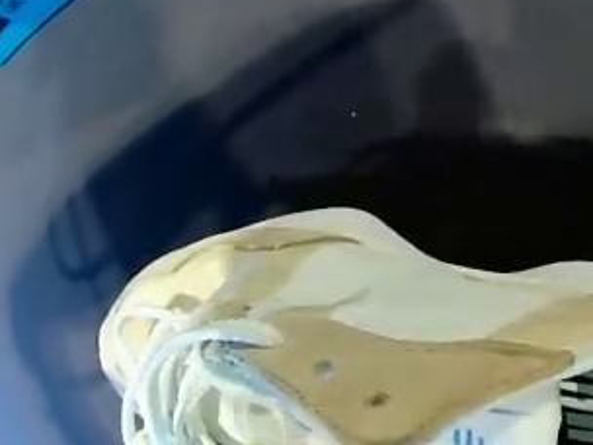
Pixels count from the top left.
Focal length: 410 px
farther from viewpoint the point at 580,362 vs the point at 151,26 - the point at 151,26
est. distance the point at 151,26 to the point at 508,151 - 24.1cm
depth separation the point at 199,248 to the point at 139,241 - 8.6cm
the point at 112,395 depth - 27.8cm
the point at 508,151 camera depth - 15.0cm
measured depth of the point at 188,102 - 23.0cm
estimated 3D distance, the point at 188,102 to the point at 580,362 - 22.8cm
